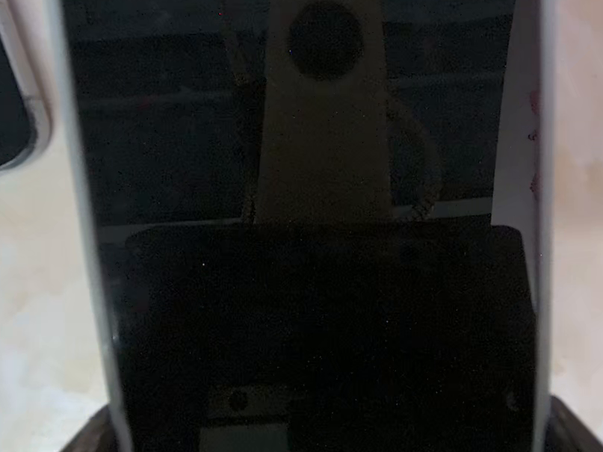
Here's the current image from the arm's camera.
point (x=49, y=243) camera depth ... 16 cm
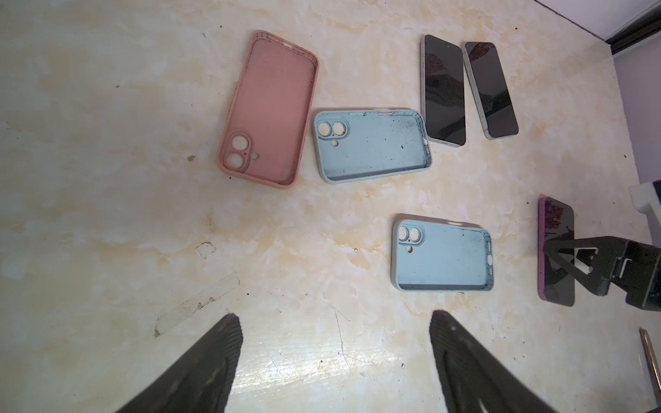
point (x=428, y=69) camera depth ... 32 cm
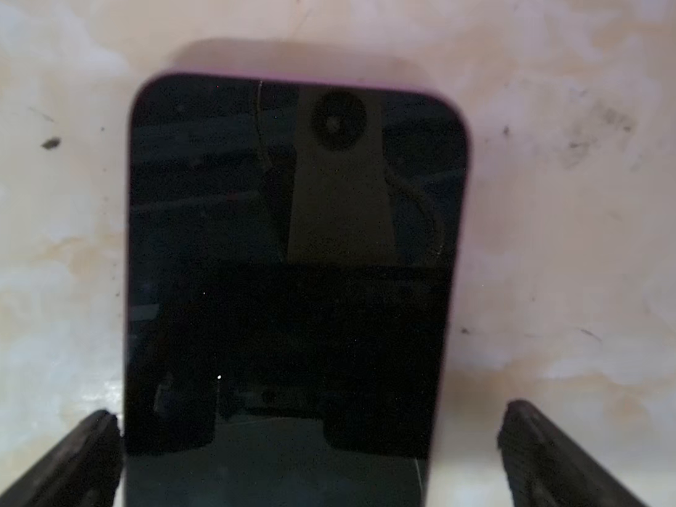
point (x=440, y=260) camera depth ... 9 cm
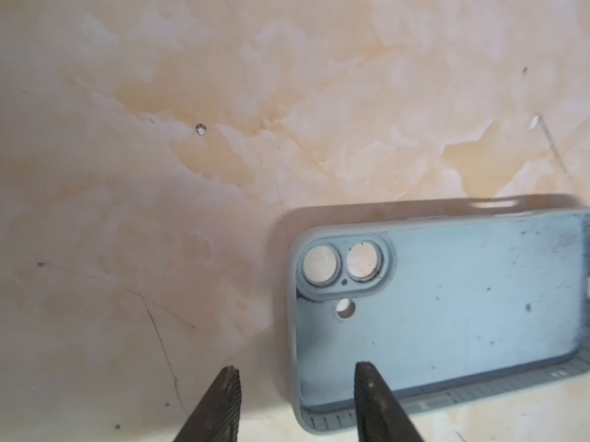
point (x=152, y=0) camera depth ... 9 cm
